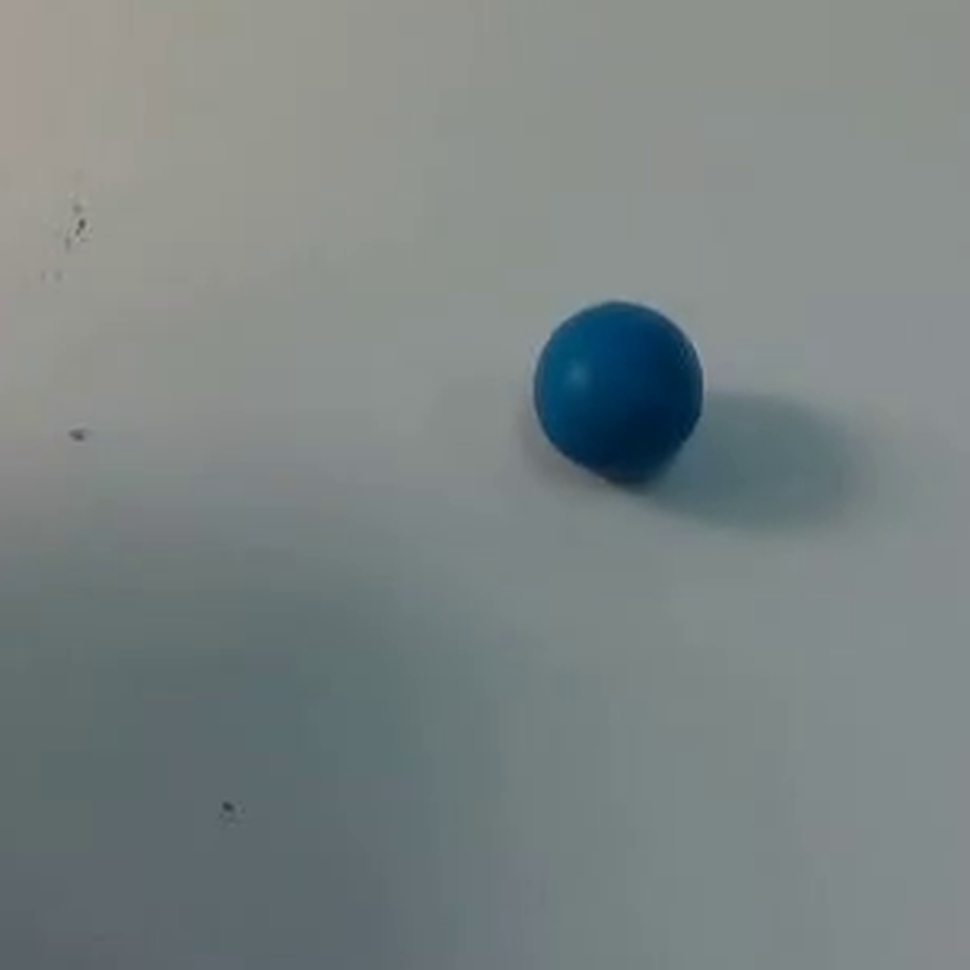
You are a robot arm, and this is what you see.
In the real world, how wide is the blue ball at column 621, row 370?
4.1cm.
